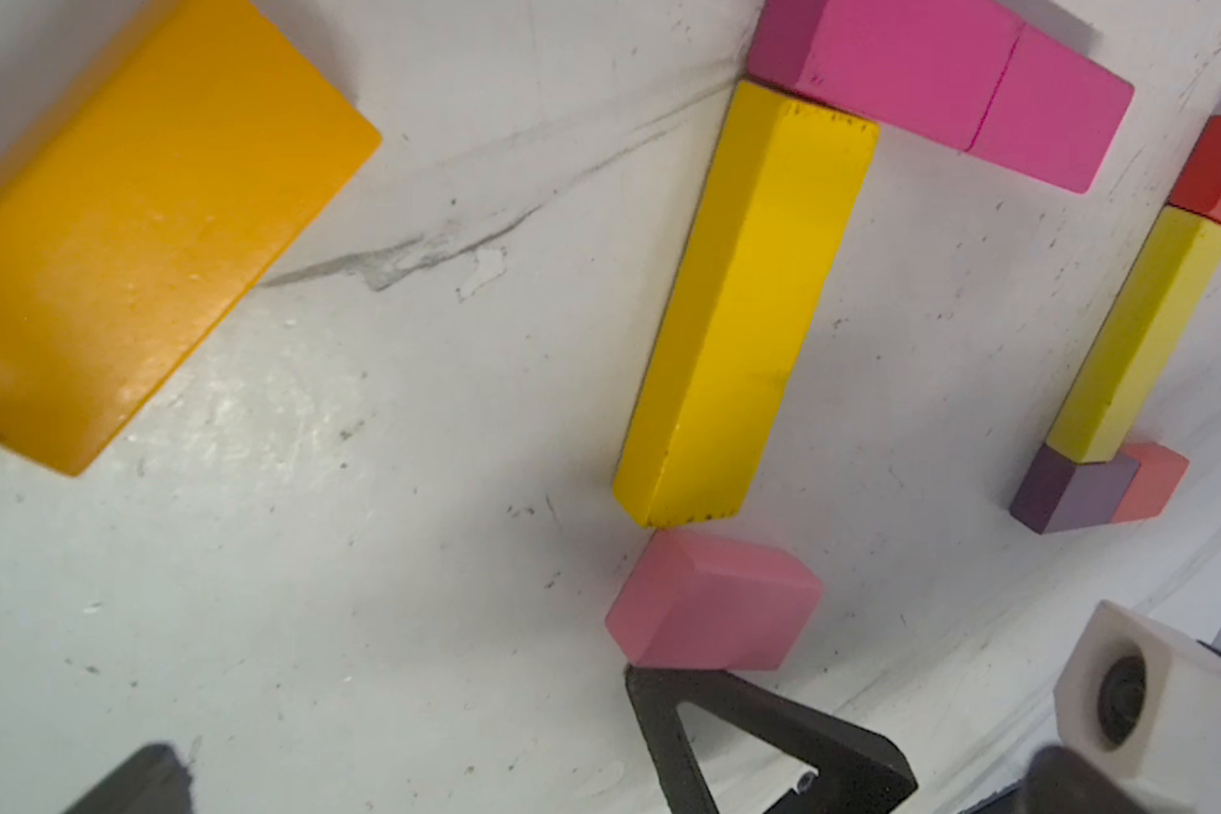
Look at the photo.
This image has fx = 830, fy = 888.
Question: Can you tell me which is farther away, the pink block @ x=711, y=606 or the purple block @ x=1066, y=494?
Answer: The purple block.

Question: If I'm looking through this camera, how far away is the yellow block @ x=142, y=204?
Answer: 4.0 in.

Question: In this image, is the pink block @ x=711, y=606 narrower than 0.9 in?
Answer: Nope.

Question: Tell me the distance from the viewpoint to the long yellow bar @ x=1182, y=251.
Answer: 10.9 in.

